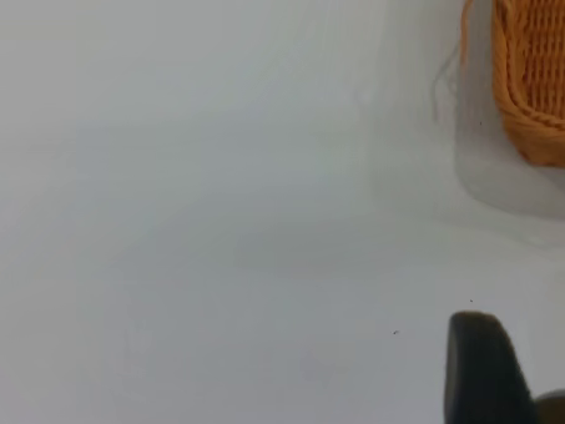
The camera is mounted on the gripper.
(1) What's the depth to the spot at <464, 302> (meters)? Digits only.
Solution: 0.479
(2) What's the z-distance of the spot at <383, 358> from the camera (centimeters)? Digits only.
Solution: 46.5
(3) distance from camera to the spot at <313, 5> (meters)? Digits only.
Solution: 0.596
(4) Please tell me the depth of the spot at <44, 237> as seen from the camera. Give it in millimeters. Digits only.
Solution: 519
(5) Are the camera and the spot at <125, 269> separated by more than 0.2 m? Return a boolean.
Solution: true
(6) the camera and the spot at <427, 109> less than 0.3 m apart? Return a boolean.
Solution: false
